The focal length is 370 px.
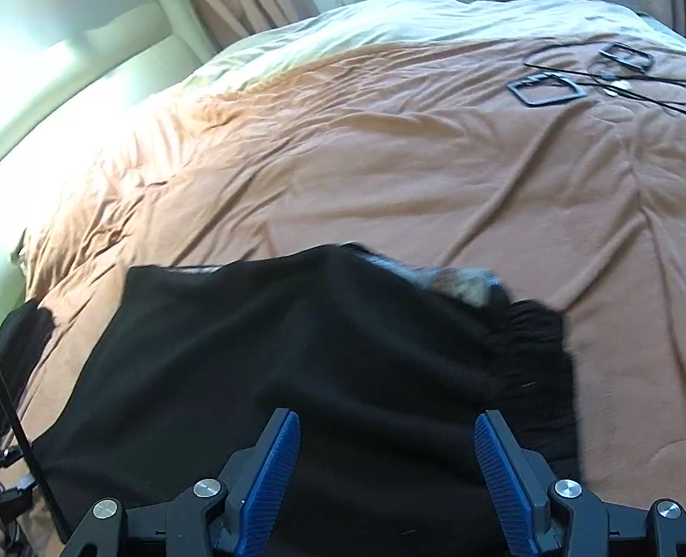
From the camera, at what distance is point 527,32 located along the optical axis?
0.625 m

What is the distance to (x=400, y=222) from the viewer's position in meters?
0.335

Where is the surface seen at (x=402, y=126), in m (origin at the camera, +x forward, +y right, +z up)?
(0.449, 0.069, 0.192)

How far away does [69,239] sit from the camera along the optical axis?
732mm

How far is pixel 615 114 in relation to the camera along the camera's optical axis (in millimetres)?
301

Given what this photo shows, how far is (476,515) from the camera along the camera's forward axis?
130mm

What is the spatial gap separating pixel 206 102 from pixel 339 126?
695mm

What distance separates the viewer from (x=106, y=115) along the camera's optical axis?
1.166 metres

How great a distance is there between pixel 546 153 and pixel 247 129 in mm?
598

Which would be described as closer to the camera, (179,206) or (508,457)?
(508,457)

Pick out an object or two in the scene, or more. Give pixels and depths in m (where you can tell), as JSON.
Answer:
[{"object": "folded black pants", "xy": [283, 373]}, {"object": "bed", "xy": [661, 289], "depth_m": 0.189}]

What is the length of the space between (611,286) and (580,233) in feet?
0.187

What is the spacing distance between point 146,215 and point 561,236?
2.244 ft

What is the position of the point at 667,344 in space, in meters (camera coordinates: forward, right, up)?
(0.164, 0.193, -0.033)

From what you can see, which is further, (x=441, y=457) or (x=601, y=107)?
(x=601, y=107)

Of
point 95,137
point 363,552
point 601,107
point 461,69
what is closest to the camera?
point 363,552

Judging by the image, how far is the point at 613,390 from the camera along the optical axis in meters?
0.164

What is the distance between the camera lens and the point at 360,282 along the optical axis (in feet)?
0.766
